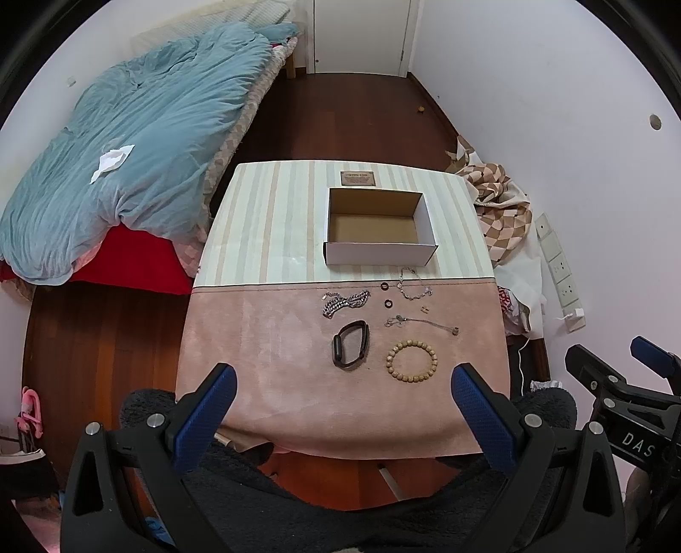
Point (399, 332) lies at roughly 0.403 m from the camera.
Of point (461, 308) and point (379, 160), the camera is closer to point (461, 308).
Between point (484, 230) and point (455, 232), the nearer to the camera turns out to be point (455, 232).
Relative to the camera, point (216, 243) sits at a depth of 0.458 m.
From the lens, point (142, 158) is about 0.368 m away.
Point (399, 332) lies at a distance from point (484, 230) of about 0.654 m.
